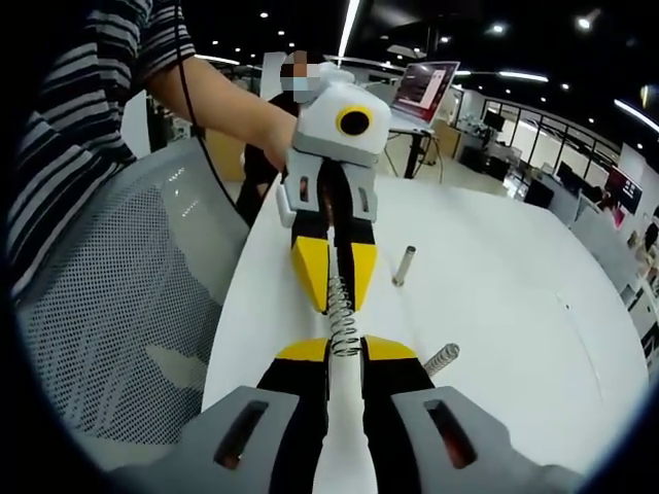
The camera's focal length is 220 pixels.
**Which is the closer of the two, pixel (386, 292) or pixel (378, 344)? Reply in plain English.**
Of pixel (386, 292) and pixel (378, 344), the camera is closer to pixel (378, 344).

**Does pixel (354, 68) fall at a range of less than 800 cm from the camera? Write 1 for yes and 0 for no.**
1

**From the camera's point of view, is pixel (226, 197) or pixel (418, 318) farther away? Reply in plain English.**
Out of pixel (418, 318) and pixel (226, 197), the one further from the camera is pixel (226, 197).

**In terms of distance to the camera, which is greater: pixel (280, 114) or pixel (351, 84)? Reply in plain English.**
Of the pair pixel (280, 114) and pixel (351, 84), the one farther out is pixel (280, 114).

